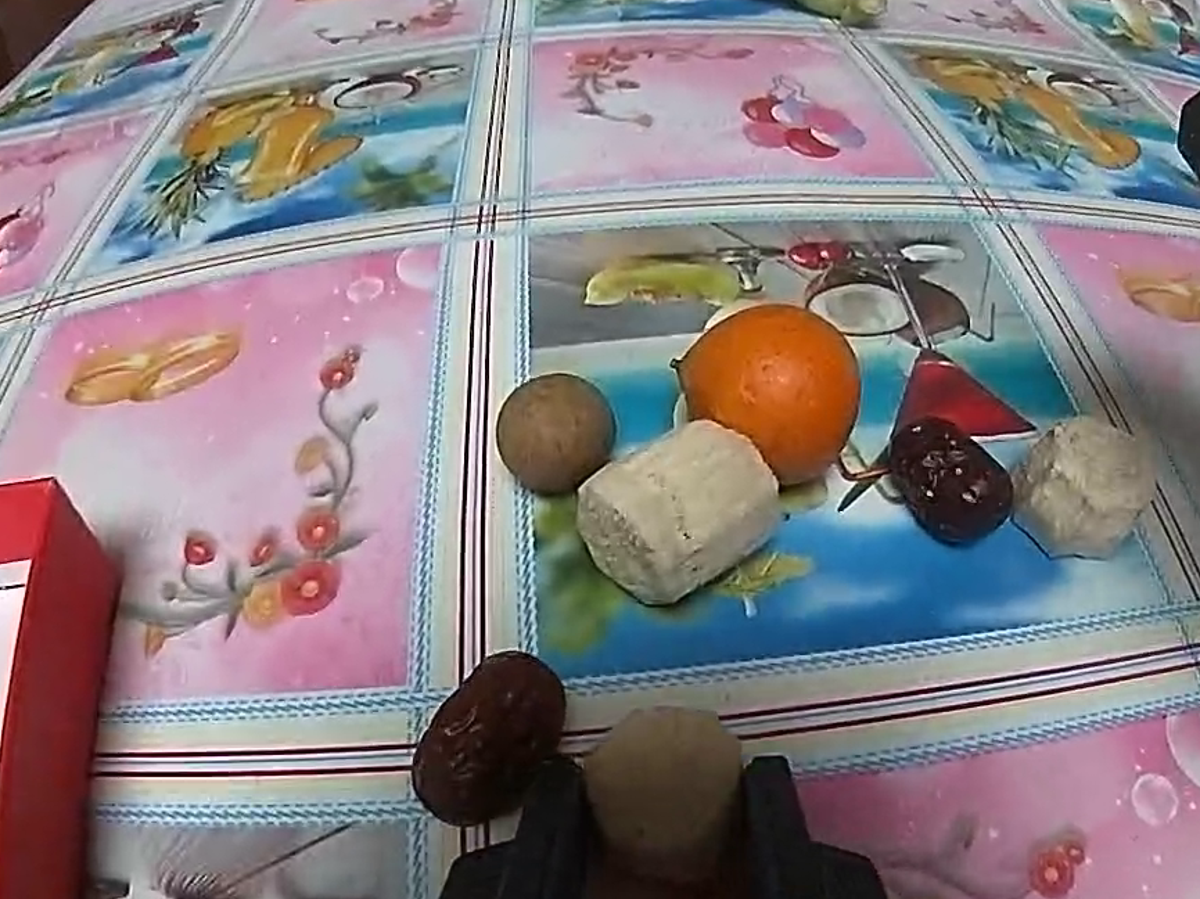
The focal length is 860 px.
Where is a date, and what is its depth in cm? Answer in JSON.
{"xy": [489, 755], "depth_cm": 12.0}
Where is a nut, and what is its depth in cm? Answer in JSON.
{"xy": [556, 434], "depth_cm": 15.2}
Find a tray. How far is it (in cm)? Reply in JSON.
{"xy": [50, 593], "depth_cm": 12.0}
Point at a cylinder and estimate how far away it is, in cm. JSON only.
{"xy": [676, 513], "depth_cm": 13.4}
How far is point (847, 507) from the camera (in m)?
0.163
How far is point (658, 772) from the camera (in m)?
0.117
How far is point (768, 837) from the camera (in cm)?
9.8
